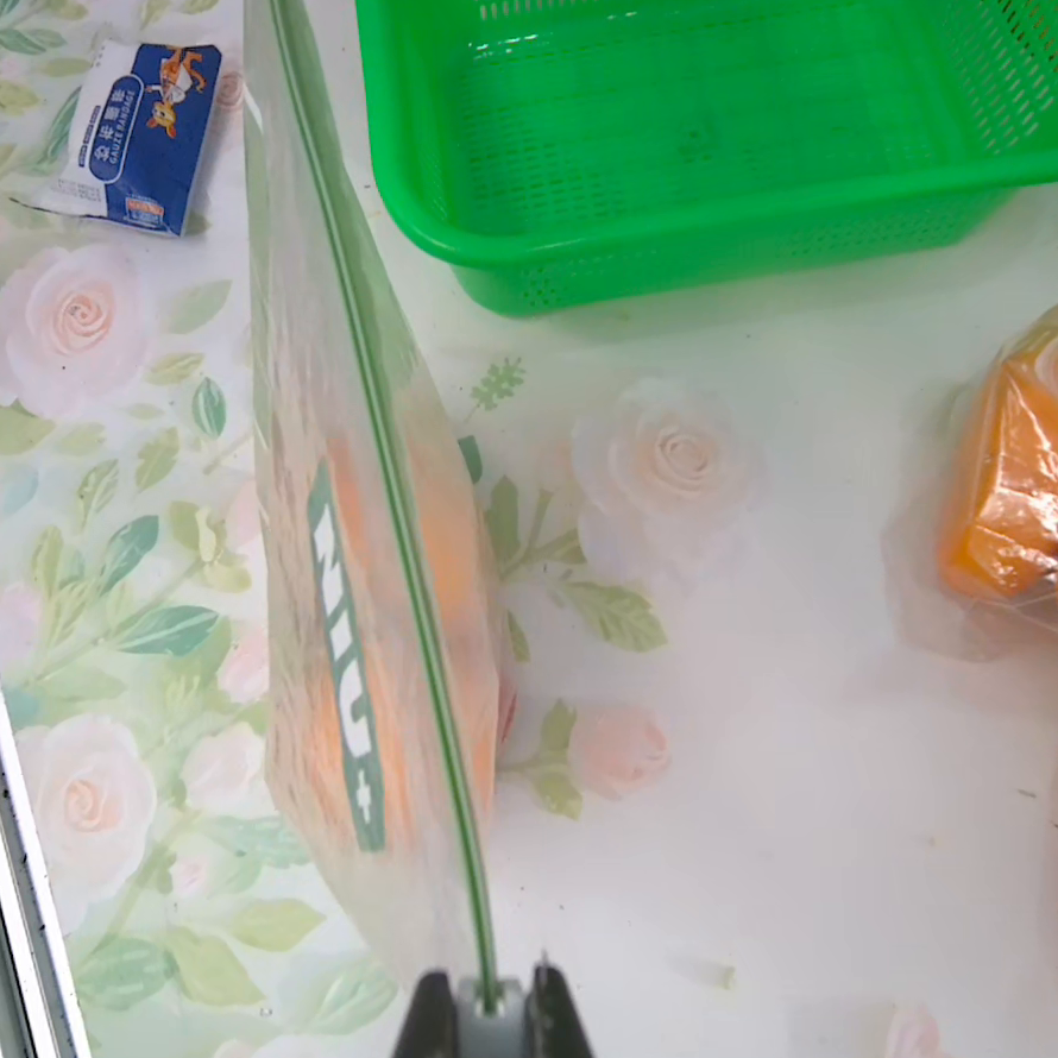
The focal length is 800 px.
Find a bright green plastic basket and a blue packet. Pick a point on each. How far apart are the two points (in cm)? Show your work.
Bright green plastic basket: at (735, 36), depth ≈ 50.5 cm
Blue packet: at (148, 90), depth ≈ 47.8 cm
Difference in the image plane ≈ 36.4 cm
Depth difference = 50.5 - 47.8 = 2.7 cm
Total distance = √(difference in the image plane² + depth difference²) = √(36.4² + 2.7²) = 36.5 cm
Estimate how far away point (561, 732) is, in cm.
39.2
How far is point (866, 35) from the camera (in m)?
0.50
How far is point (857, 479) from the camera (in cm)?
42.2
